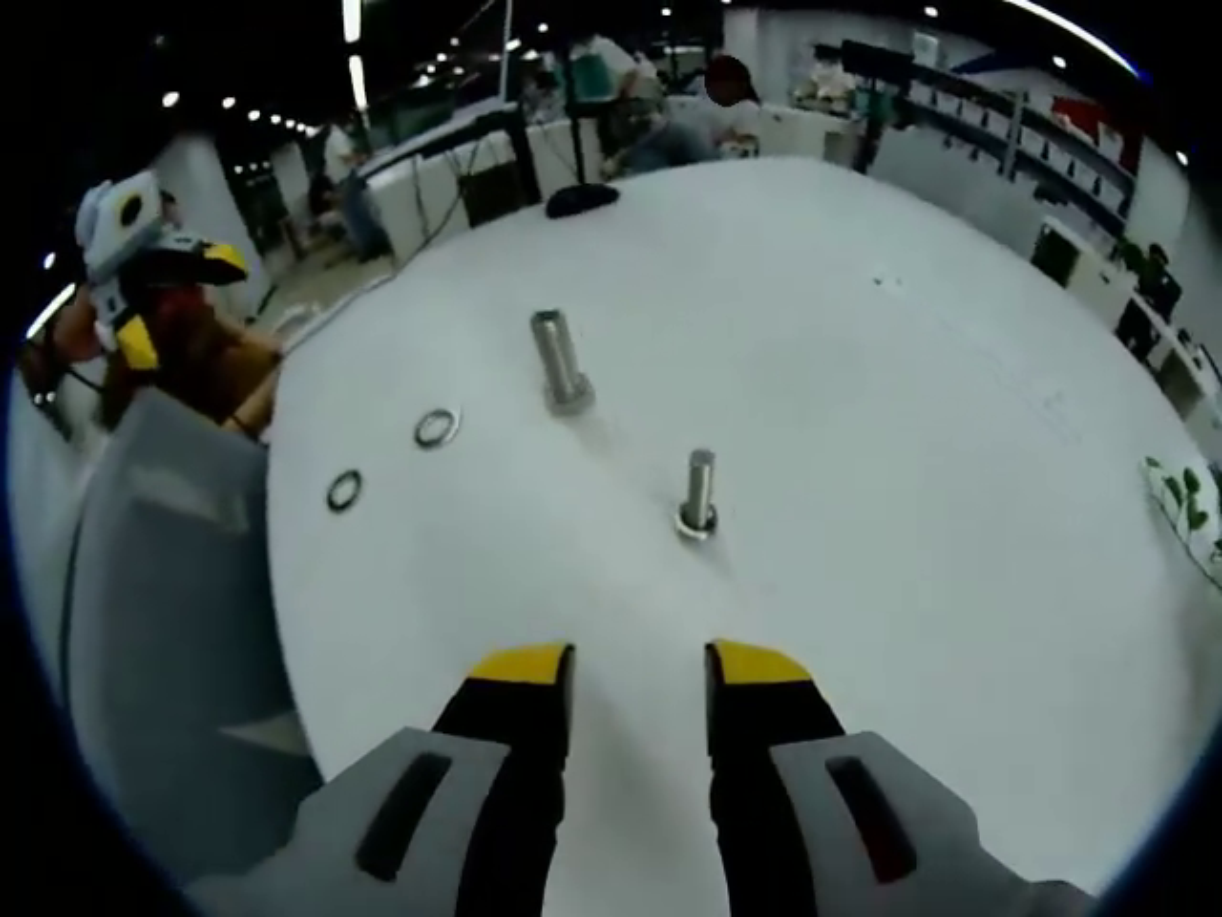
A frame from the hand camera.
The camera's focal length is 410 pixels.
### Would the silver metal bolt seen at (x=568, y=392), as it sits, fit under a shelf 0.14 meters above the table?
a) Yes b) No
a)

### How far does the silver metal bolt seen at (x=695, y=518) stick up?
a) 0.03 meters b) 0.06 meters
b)

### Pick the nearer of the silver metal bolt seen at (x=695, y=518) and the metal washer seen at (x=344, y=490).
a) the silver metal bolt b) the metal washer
a)

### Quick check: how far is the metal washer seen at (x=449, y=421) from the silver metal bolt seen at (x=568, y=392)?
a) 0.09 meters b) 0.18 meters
a)

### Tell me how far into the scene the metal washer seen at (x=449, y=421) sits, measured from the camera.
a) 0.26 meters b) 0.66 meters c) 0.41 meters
a)

